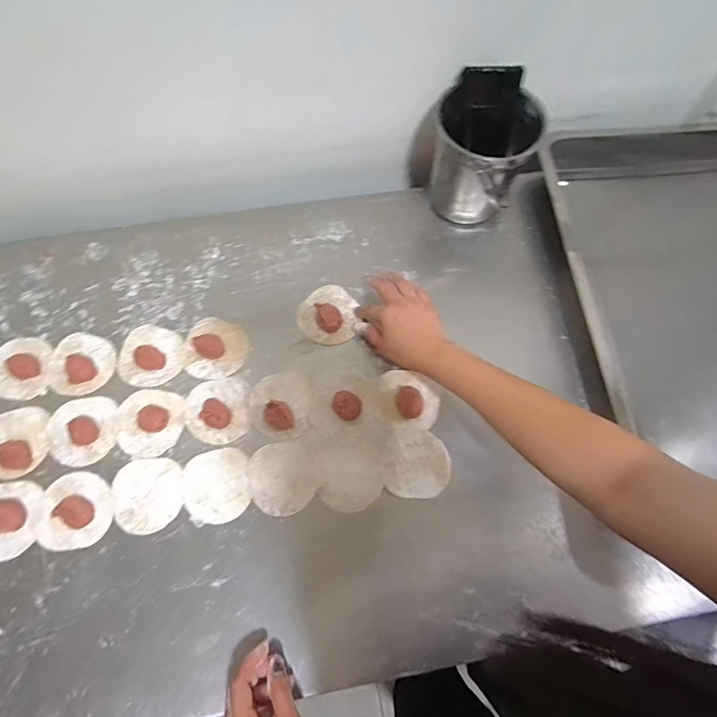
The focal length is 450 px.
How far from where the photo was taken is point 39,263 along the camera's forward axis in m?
0.61

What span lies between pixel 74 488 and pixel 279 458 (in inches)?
9.23

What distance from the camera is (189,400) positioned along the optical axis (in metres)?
0.54

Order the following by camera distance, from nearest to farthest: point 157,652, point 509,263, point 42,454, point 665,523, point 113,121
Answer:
point 665,523 < point 157,652 < point 42,454 < point 509,263 < point 113,121

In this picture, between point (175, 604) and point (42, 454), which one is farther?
point (42, 454)

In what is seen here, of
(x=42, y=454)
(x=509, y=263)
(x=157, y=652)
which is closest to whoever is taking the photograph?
(x=157, y=652)

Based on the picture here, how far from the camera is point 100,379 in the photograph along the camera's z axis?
553mm

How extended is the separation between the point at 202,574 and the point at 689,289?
80.0 centimetres

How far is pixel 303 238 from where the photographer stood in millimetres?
638

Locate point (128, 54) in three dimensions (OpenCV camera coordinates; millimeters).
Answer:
(-367, -484, 721)

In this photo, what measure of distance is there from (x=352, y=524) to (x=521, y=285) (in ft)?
1.28

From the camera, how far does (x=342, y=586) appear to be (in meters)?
0.48

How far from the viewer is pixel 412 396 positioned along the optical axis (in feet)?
1.79

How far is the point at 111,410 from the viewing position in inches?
21.21

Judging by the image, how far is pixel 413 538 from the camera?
1.625 feet

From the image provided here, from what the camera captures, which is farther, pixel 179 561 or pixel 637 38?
pixel 637 38

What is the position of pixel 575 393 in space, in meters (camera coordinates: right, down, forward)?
(0.270, 0.044, 0.558)

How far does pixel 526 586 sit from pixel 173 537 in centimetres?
39.3

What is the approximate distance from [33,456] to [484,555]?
53.4 centimetres

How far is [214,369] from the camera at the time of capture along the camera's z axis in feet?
1.84

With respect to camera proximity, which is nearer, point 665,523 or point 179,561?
point 665,523

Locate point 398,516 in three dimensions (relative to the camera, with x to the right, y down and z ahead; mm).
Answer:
(46, 180, 502)

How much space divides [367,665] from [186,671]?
18.4 cm
